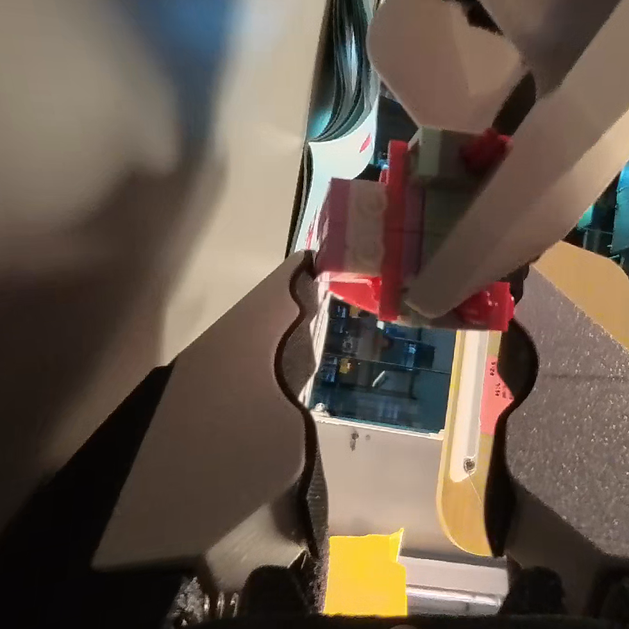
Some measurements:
Q1. Distance from camera to the point at (x=384, y=345) minus distance to the point at (x=432, y=149): what is it?
A1. About 435.3 centimeters

Q2. Please report the distance between the lens and the point at (x=457, y=467).
A2. About 45.8 centimeters

Q3. Which of these is closer to the viewer: the point at (x=277, y=555) or the point at (x=390, y=497)?
A3. The point at (x=277, y=555)

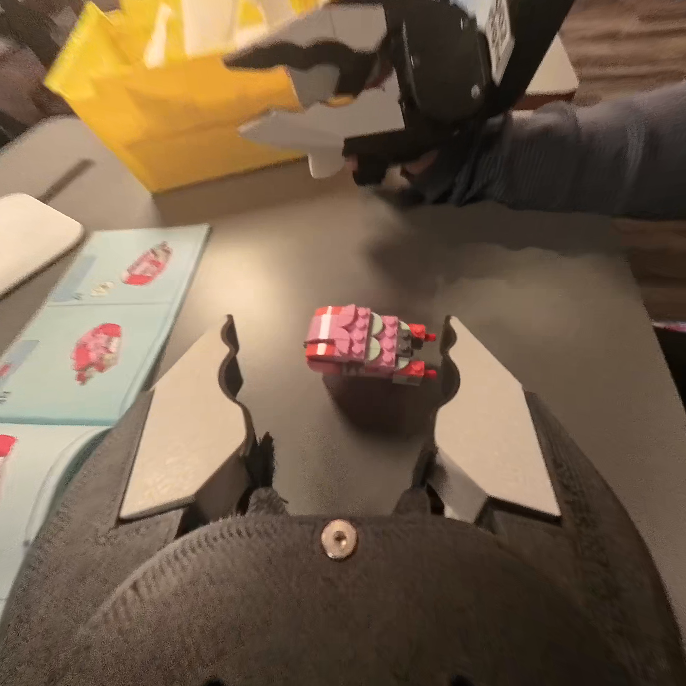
Q4. Distance from camera to the point at (x=496, y=217) minus distance to the point at (x=653, y=487): what is it?
A4. About 11.1 centimeters

Q5. Please report the distance between the lens and the point at (x=488, y=528).
A5. About 6.2 centimeters

Q6. Which of these is closer to the viewer: the point at (x=306, y=593) or the point at (x=681, y=222)?
A6. The point at (x=306, y=593)

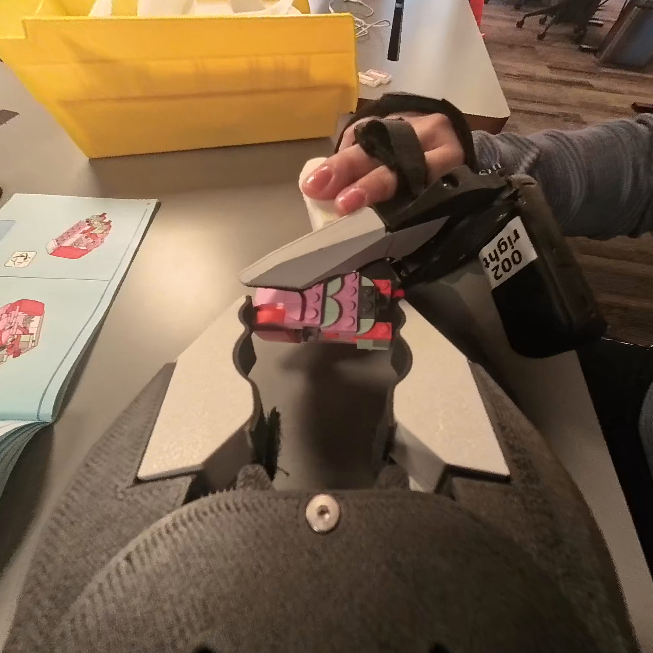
Q7. Distance from camera to the point at (x=565, y=96) minus distance to the point at (x=553, y=388): what is it?
A7. About 195.3 centimeters

Q8. Please report the distance between the lens and the point at (x=300, y=42).
A8. About 23.9 centimeters

Q9. Which of these is closer to the viewer: the point at (x=609, y=372) or the point at (x=366, y=53)?
A9. The point at (x=609, y=372)

